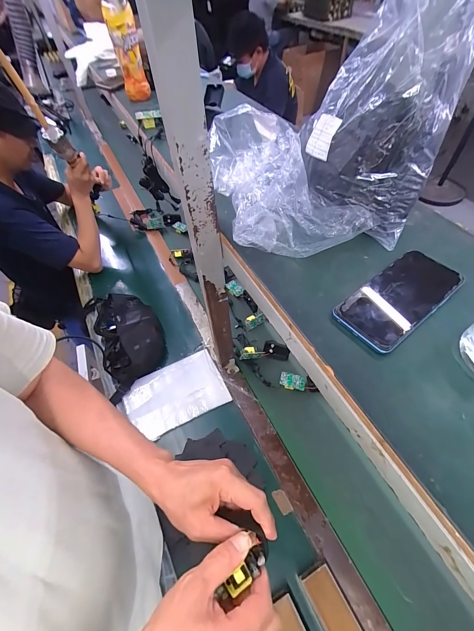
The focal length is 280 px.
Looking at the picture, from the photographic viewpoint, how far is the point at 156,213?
1243 mm

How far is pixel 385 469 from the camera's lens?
0.27 m

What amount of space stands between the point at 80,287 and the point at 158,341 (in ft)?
1.43

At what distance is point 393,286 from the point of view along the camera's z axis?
1.118 ft

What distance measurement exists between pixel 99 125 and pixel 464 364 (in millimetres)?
2883

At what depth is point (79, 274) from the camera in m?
1.04

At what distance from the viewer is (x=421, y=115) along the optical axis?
32.1cm

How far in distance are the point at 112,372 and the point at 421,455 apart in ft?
2.38

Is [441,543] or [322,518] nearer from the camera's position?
[441,543]

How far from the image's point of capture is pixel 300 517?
0.59m

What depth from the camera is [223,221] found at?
452mm

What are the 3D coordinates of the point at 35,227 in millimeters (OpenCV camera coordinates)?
(-628, -275, 885)

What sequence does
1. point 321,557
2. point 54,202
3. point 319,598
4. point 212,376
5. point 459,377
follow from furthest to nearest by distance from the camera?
1. point 54,202
2. point 212,376
3. point 321,557
4. point 319,598
5. point 459,377

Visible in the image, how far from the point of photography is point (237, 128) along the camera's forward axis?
0.46m

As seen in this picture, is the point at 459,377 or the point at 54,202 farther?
the point at 54,202

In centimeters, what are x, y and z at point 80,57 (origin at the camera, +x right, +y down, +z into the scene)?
(-62.0, -102.3, 112.4)

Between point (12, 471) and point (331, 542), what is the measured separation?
58.2cm

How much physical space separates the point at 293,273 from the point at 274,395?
0.44m

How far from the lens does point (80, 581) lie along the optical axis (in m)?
0.30

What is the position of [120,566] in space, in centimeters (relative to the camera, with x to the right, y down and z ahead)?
(-14.6, 31.6, 35.8)

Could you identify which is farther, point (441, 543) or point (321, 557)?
point (321, 557)

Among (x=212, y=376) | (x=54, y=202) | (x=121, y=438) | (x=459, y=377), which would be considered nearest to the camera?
(x=459, y=377)

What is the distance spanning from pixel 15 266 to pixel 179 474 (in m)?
1.06
